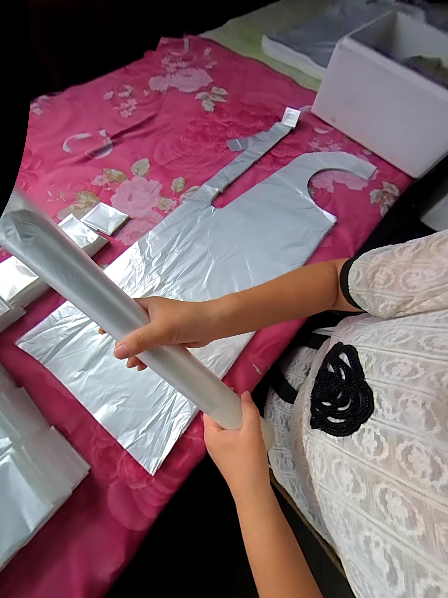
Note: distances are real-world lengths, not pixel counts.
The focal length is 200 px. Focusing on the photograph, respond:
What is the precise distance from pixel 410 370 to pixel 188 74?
940 millimetres

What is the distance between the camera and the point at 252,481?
19.7cm

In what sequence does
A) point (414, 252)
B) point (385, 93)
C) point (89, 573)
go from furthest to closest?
1. point (385, 93)
2. point (89, 573)
3. point (414, 252)

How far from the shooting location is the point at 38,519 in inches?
8.82

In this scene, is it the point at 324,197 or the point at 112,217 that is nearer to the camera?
the point at 112,217

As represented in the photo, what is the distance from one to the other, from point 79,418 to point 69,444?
3.5cm

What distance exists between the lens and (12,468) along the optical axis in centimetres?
23.2

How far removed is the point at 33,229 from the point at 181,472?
0.361 meters

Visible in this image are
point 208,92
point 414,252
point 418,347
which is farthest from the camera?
point 208,92

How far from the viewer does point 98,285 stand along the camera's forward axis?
193 mm

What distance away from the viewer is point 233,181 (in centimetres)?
49.4

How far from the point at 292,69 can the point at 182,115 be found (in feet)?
1.333

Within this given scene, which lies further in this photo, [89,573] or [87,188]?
[87,188]

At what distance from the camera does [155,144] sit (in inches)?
20.58

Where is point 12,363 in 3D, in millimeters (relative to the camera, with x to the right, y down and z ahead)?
(-350, 107, 324)

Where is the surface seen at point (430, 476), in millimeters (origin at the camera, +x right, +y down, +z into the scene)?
(146, 125, 137)

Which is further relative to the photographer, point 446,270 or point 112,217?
point 112,217

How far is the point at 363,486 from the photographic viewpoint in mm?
158

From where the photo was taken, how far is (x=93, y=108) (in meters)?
0.557

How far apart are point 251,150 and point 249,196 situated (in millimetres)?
159

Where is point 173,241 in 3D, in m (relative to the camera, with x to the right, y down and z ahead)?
(-0.109, -0.124, 0.423)

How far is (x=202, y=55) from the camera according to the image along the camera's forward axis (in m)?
0.642

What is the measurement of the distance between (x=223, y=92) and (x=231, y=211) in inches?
18.03
